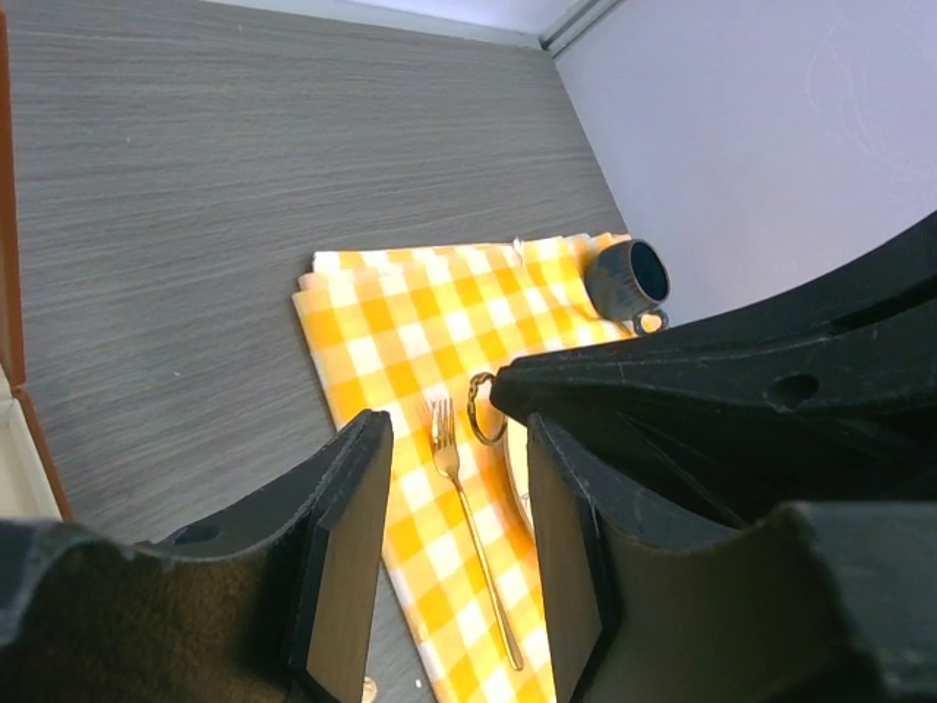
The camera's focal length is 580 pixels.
**Is the horizontal gap from the brown jewelry box at x=44, y=494 to the left edge bigger than half the image width?**
no

**If this photo were cut into a left photo and a right photo, which one, left or right, would the brown jewelry box at x=44, y=494 mostly fit into?**
left

